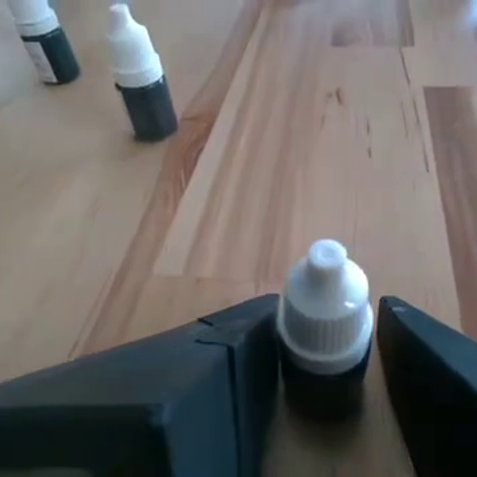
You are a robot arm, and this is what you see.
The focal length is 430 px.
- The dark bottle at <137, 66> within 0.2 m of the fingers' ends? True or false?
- true
